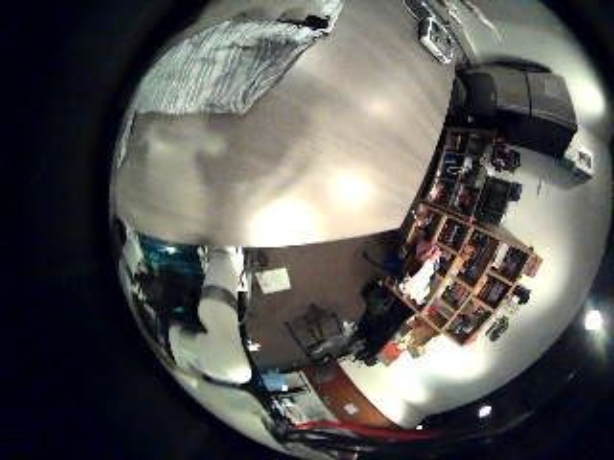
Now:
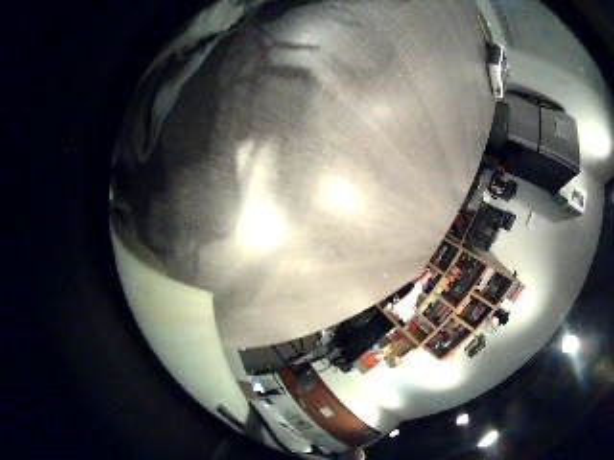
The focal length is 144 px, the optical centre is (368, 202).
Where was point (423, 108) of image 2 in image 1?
[331, 87]
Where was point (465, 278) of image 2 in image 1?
[479, 257]
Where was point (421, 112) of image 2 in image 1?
[330, 89]
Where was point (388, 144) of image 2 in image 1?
[311, 108]
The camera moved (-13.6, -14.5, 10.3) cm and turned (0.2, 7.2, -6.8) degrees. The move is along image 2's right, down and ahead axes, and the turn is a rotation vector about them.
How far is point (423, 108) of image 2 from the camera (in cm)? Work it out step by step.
Same point in image 1: (331, 87)
Lens distortion: too large to triangulate
Depth by eye ≈ 13.0 cm
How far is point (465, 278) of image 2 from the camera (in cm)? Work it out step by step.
Same point in image 1: (479, 257)
Lens distortion: too large to triangulate
Depth by eye ≈ 150.9 cm
